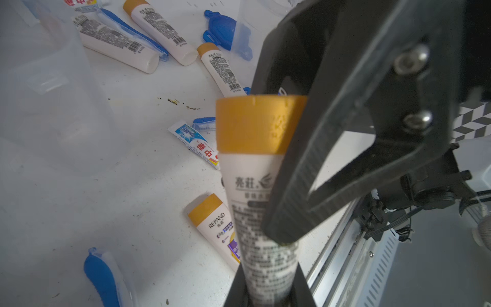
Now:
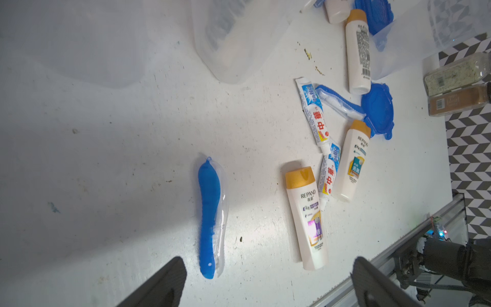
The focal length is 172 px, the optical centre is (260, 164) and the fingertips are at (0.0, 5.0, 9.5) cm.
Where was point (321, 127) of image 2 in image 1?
[209, 154]
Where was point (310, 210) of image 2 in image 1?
[225, 233]
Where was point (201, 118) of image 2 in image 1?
[74, 217]
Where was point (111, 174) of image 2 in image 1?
out of view
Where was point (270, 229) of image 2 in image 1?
[199, 272]
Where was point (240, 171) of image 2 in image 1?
[139, 239]
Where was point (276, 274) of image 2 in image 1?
out of view
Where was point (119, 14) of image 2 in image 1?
out of view
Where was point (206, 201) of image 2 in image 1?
[103, 292]
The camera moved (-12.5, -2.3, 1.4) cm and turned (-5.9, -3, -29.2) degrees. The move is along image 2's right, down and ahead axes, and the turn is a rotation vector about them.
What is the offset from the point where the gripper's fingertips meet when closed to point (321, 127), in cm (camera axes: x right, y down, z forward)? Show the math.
In image 1: (209, 154)
Lens distortion: small
With the camera's turn undone = (209, 154) rotated by (5.9, 3, 29.2) degrees = (233, 115)
Shift in x = 233 - 321 = -88 px
Pixels from centre = 233 - 260 = -27 px
Depth = (focal length * move right - pixels from centre * move ahead) / shift = (172 * (-12.5) - (-27) * 1.4) / (-88) = (-2150 - (-37.8)) / (-88) = -2112.2 / (-88) = 24.0 cm
Right of the camera: about 8.4 cm
Down from the camera: about -4.9 cm
From the fingertips = (right, down, depth) - fingertips = (8.4, -4.9, 24.0) - (0.0, 5.0, 9.5) = (8.4, -9.9, 14.5) cm
Would closing now pinch that exact spot? no
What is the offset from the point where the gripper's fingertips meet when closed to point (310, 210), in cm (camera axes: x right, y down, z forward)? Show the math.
In image 1: (225, 233)
Lens distortion: small
With the camera's turn undone = (225, 233) rotated by (5.9, 3, 29.2) degrees = (211, 191)
Shift in x = 211 - 310 = -99 px
Pixels from centre = 211 - 260 = -49 px
Depth = (focal length * move right - pixels from centre * move ahead) / shift = (172 * (-12.5) - (-49) * 1.4) / (-99) = (-2150 - (-68.6)) / (-99) = -2081.4 / (-99) = 21.0 cm
Right of the camera: about 6.1 cm
Down from the camera: about 5.2 cm
From the fingertips = (right, down, depth) - fingertips = (6.1, 5.2, 21.0) - (0.0, 5.0, 9.5) = (6.1, 0.2, 11.5) cm
Would closing now pinch that exact spot? no
